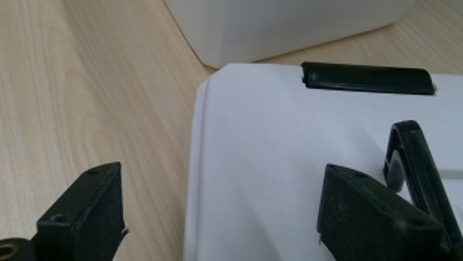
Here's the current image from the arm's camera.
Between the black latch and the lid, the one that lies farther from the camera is the black latch.
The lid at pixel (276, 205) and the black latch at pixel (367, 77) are 9 centimeters apart.
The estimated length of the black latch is 7 centimeters.
